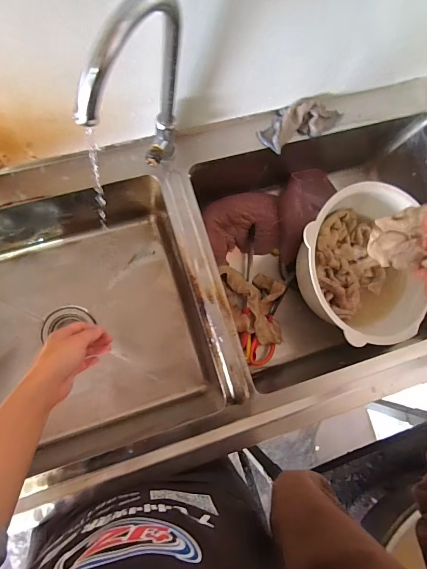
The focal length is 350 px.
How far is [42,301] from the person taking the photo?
0.72 meters

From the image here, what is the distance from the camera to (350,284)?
2.503ft

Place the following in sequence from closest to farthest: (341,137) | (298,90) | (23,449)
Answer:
(23,449) → (298,90) → (341,137)

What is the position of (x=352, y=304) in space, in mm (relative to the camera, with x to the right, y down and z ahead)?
(289, 45, 744)

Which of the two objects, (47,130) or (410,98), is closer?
(47,130)

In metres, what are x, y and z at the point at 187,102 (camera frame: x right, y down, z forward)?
(-0.041, -0.274, 0.551)

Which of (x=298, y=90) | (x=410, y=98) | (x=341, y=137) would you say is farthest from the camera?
(x=341, y=137)

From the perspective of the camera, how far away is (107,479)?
51.1cm

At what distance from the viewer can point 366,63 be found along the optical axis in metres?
0.62

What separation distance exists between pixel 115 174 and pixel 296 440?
1.15 m

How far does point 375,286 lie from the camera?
79.9 cm

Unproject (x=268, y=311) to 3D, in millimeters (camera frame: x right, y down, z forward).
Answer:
(120, 61, 768)

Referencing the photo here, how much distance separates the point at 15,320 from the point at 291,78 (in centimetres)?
68.4

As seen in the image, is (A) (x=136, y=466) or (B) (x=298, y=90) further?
(B) (x=298, y=90)

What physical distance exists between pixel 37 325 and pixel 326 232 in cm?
64.2

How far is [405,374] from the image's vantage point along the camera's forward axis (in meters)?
0.60

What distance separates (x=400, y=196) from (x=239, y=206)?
0.32 m

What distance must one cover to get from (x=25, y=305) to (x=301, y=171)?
2.212 feet

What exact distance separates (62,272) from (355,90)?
25.75 inches

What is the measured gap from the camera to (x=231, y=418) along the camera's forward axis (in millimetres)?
556

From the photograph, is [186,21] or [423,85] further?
[423,85]

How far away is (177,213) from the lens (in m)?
0.59

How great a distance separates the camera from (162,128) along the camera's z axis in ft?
1.74
